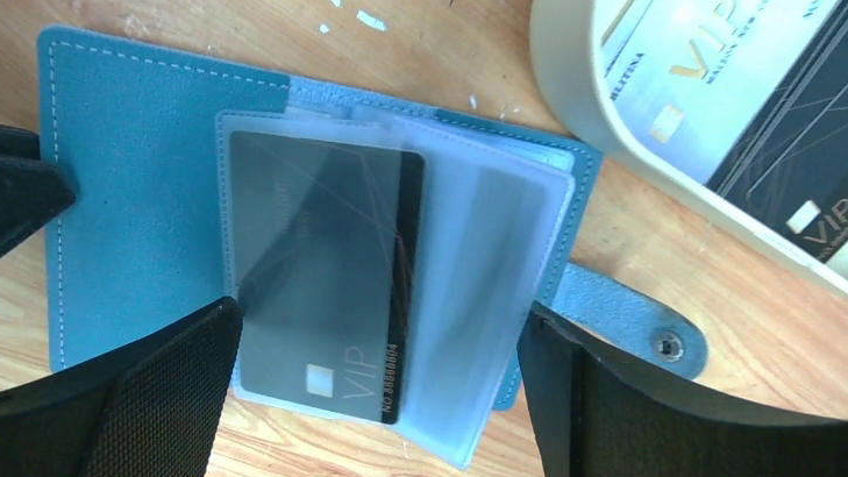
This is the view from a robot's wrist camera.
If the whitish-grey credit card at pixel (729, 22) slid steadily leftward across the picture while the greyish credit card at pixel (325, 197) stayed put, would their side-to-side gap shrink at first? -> Yes.
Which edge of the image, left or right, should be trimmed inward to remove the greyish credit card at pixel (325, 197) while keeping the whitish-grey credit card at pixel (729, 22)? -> Left.
